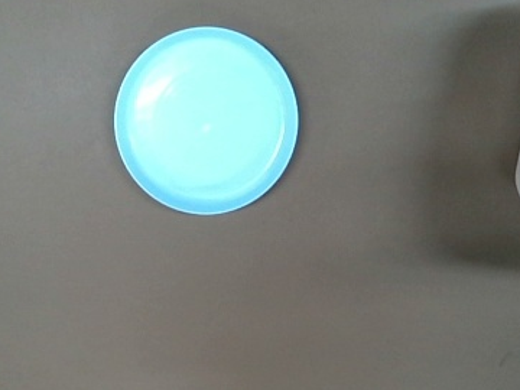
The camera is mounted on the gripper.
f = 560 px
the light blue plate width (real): 18.7 centimeters
